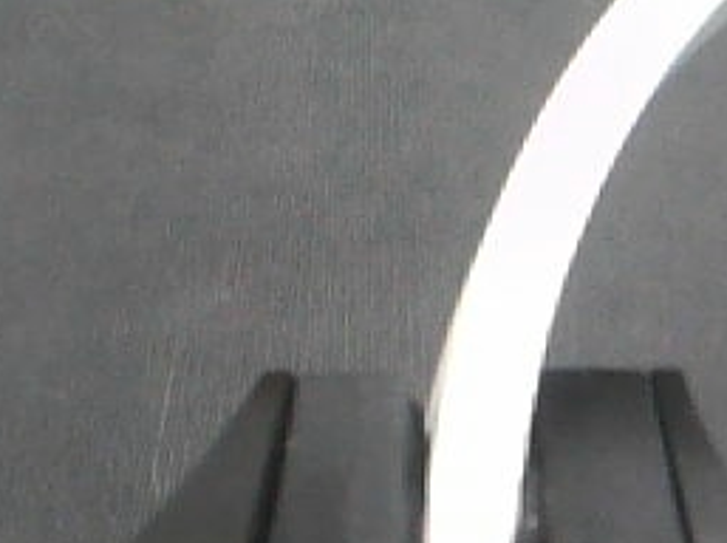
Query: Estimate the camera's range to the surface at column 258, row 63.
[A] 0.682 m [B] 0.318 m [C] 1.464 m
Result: A
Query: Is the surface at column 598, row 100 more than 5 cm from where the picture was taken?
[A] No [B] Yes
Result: B
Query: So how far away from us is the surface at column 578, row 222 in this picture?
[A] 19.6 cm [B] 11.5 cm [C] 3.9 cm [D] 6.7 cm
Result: B
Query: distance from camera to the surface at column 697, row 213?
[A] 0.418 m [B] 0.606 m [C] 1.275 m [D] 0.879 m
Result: B
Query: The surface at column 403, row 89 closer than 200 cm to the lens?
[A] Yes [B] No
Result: A
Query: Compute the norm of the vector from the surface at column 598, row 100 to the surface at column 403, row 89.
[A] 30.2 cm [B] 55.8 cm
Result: B
